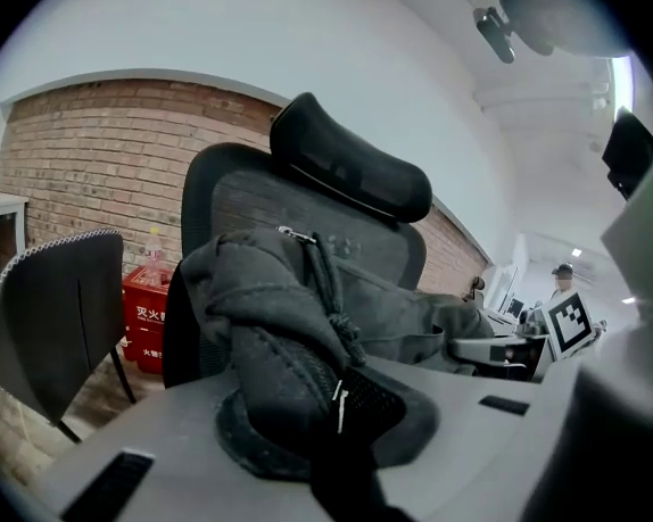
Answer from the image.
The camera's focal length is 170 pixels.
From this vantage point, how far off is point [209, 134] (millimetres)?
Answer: 569 mm.
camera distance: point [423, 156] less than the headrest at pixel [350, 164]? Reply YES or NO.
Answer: NO
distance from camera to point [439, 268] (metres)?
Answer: The camera is 1.517 m from point [439, 268].
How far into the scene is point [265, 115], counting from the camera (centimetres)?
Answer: Somewhere near 63.8 cm.
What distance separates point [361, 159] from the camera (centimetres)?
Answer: Depth: 27.4 cm.
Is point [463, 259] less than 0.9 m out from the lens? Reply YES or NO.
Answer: NO
